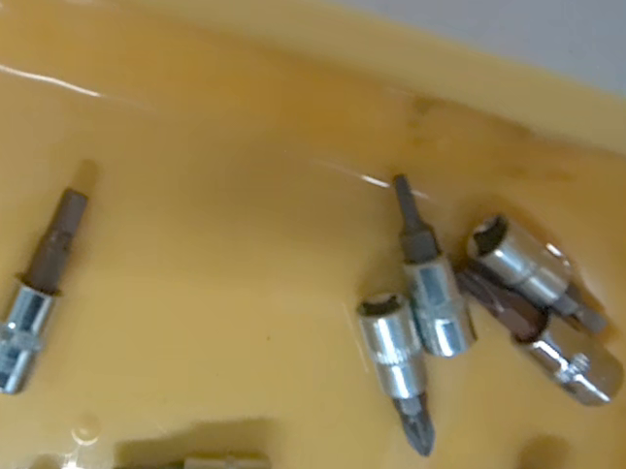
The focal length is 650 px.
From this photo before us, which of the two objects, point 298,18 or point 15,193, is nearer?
point 298,18

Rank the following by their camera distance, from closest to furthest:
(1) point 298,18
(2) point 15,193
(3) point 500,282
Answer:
1. (1) point 298,18
2. (2) point 15,193
3. (3) point 500,282

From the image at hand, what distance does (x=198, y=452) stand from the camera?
14.1 cm

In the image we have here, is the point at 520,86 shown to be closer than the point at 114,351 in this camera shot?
Yes

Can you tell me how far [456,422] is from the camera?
0.153 m

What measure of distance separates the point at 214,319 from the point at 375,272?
0.034 m

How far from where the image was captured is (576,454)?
16.0 cm

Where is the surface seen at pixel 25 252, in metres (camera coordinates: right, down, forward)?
(-0.058, 0.004, 0.122)

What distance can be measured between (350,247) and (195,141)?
0.124 ft

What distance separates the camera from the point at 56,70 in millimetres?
115

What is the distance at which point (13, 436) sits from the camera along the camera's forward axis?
0.130 meters

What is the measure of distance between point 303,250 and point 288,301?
0.011m

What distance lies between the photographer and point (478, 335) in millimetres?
150

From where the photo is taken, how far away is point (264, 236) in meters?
0.134

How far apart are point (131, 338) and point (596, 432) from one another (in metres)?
0.102

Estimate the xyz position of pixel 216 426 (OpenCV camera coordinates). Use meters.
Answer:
(-0.022, 0.038, 0.140)

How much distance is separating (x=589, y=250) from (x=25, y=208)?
0.372ft

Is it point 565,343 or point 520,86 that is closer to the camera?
point 520,86

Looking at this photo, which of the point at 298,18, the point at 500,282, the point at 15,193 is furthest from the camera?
the point at 500,282

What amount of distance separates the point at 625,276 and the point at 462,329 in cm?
3.5

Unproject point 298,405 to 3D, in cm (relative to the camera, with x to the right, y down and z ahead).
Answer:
(-0.5, 3.4, 14.4)

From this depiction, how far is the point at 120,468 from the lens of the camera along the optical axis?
0.137m

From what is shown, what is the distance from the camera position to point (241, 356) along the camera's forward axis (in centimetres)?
13.8
